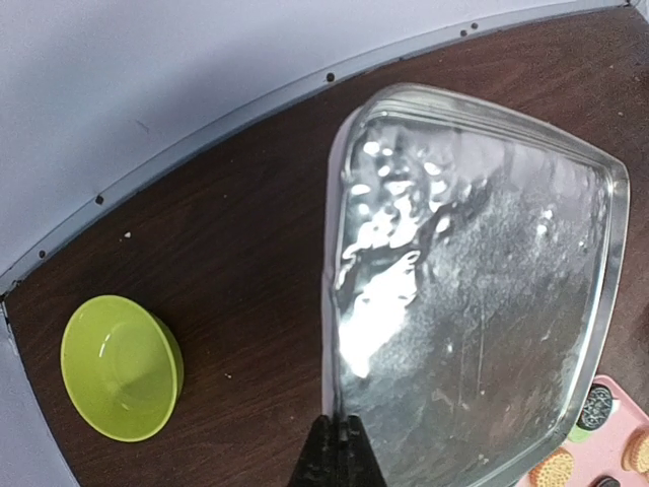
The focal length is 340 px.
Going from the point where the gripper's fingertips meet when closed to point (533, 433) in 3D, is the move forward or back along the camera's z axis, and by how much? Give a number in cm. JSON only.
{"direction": "forward", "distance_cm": 6.2}

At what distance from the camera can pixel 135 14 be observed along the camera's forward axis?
158 mm

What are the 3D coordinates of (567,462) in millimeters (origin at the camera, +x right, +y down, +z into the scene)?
(227, 202, 234)

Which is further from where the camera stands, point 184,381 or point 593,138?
point 593,138

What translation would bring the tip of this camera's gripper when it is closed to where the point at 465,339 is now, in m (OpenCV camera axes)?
(0.045, -0.023, 0.016)

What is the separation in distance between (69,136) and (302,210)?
21.1cm

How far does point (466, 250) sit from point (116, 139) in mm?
292

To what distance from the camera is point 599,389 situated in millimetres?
240

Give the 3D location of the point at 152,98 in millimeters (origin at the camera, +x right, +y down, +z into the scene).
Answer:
(-149, -127, 235)

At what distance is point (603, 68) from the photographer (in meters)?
0.32

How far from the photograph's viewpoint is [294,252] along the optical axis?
278 mm

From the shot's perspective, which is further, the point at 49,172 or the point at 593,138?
the point at 593,138

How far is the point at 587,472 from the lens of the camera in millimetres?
240

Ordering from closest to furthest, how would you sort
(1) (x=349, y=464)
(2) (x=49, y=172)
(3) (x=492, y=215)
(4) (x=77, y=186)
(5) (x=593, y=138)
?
(1) (x=349, y=464) → (3) (x=492, y=215) → (2) (x=49, y=172) → (4) (x=77, y=186) → (5) (x=593, y=138)

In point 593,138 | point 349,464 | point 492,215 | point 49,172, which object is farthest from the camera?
point 593,138

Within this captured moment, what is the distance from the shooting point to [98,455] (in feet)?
0.80

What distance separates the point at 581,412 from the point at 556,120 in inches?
11.89

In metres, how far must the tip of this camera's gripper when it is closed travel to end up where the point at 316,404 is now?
0.18

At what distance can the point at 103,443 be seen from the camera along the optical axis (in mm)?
247

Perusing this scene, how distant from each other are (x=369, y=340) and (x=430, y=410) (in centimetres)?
4.2

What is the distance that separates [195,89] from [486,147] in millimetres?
251

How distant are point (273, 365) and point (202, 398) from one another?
0.231 ft

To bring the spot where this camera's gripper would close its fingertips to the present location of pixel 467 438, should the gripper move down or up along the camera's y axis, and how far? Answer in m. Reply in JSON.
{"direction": "down", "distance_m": 0.025}

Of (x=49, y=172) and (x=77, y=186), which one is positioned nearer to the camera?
(x=49, y=172)

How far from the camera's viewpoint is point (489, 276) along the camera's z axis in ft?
0.36

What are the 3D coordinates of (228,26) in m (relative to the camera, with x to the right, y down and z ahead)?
(-0.079, -0.171, 0.211)

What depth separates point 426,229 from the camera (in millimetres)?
95
